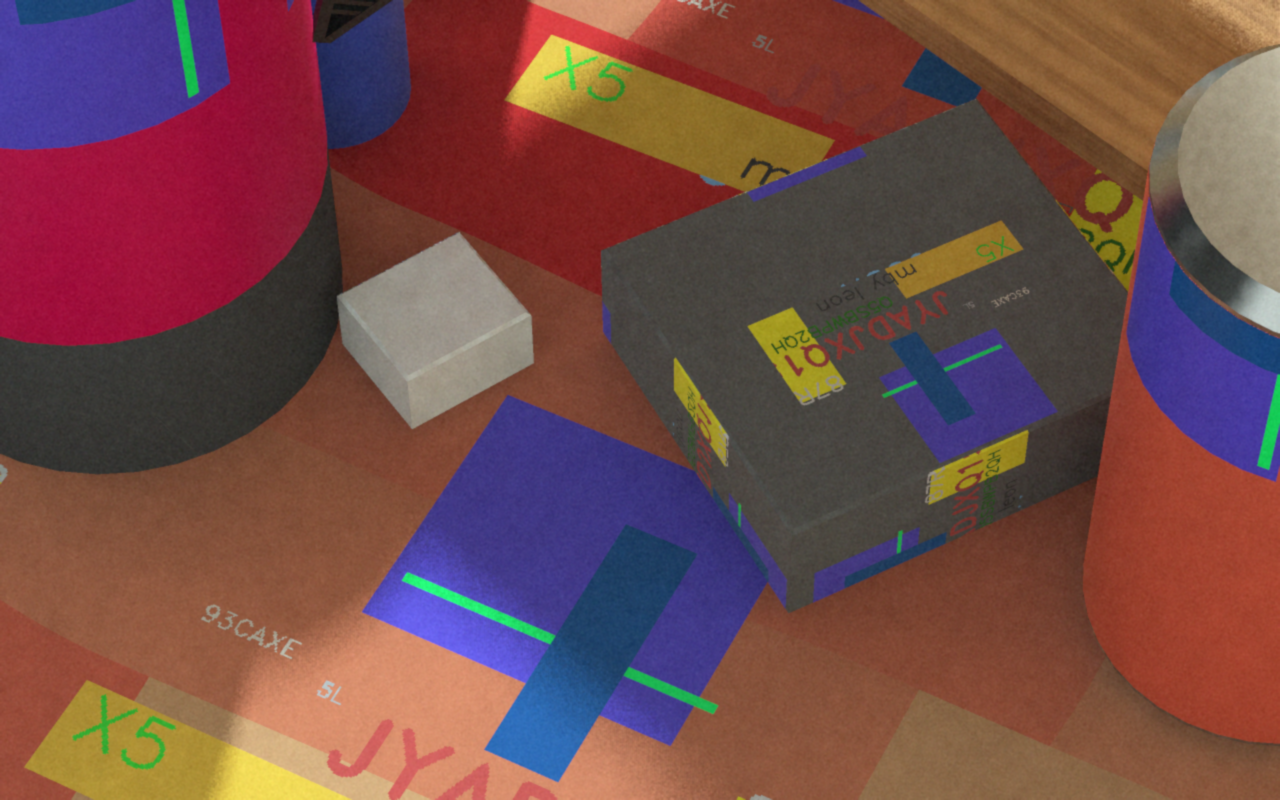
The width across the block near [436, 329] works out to 32 millimeters.
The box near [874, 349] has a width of 88 millimeters.
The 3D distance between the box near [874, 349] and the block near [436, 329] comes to 85 millimeters.
